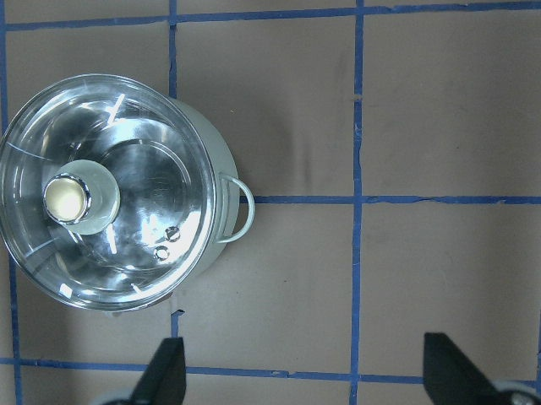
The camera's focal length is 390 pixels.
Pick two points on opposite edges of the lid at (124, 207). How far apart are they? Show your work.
Actual span ≈ 24.3 cm
Opposite edges: (41, 91), (181, 286)
Span in pixels = √((181 - 41)² + (286 - 91)²) = 240 px
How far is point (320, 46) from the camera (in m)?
0.50
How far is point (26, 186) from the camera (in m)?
0.43
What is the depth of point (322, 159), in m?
0.51
